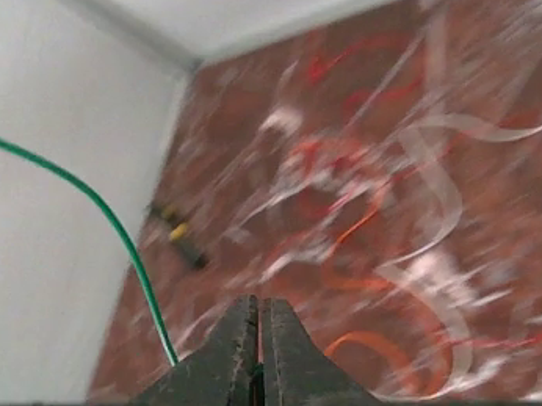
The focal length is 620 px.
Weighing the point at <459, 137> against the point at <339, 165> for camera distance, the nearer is the point at <459, 137>.
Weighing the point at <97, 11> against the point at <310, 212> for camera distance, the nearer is the point at <310, 212>.
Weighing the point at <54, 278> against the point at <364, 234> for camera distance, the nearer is the point at <364, 234>.
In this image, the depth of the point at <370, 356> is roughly 48.5 centimetres.
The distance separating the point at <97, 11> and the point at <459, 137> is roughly 56.8 centimetres.
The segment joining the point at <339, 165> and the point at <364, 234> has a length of 9.0 centimetres.
